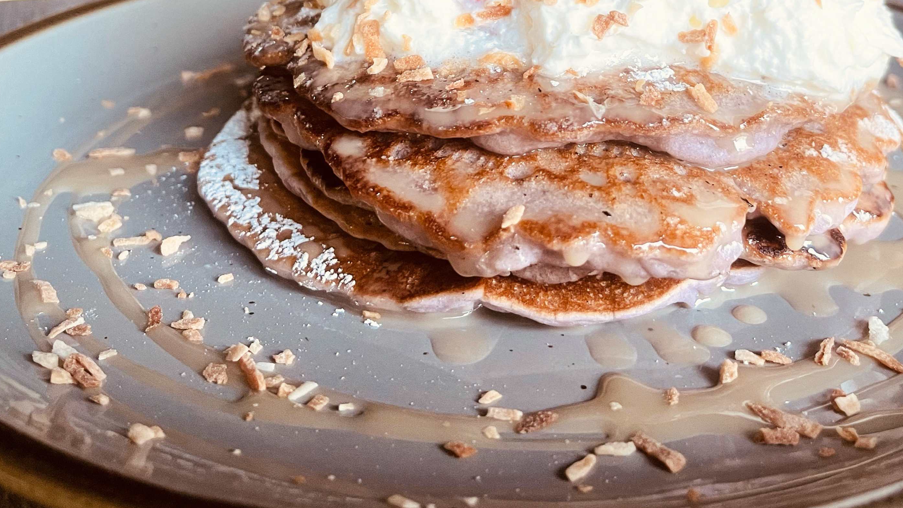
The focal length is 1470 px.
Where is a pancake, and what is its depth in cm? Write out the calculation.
Pixel: (601, 195)
Edge pixels: (259, 106), (889, 205)
Span in the image = √((889 − 259)² + (205 − 106)²) = 638 px
True span ≈ 12.0 cm
Distance = focal length × true span / span in the image = 1470 × 12.0 / 638 = 27.6 cm
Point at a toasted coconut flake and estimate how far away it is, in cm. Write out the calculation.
Pixel: (785, 418)
Edge pixels: (746, 405), (821, 432)
Span in the image = √((821 − 746)² + (432 − 405)²) = 80 px
True span ≈ 1.3 cm
Distance = focal length × true span / span in the image = 1470 × 1.3 / 80 = 23.9 cm
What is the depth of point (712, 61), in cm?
28.0
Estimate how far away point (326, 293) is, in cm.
27.1
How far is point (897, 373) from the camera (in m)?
0.25
